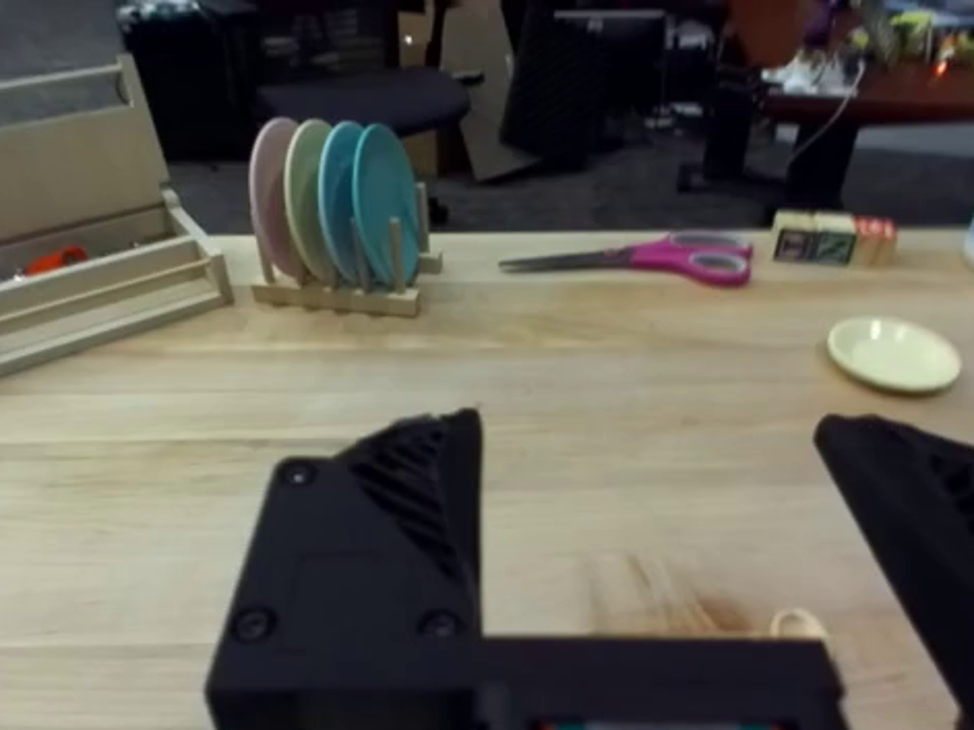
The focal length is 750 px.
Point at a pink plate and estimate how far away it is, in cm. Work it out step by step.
Location: (278, 251)
Opposite edges: (271, 121), (277, 269)
Apparent span = √((277 − 271)² + (269 − 121)²) = 148 px
Actual span ≈ 10.0 cm
Depth = focal length × actual span ÷ apparent span = 750 × 10.0 ÷ 148 = 50.7 cm
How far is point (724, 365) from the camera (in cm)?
49.9
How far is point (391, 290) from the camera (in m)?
0.542
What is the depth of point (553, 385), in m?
0.480
